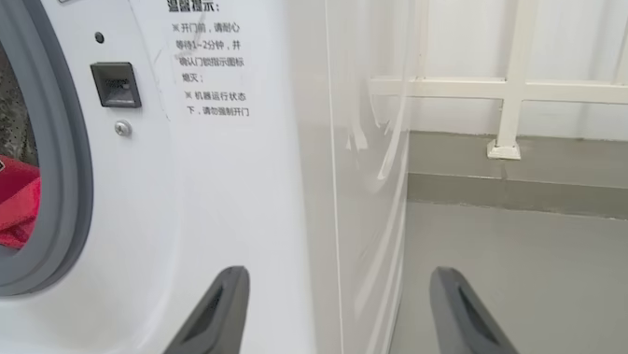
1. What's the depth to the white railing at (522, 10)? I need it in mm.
about 982 mm
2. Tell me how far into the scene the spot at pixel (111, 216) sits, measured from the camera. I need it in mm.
about 281 mm
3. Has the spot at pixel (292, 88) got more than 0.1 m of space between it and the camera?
yes
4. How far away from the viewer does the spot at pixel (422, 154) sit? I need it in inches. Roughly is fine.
about 45 in
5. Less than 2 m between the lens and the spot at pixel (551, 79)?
yes
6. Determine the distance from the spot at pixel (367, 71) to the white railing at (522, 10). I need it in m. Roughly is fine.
about 0.81 m
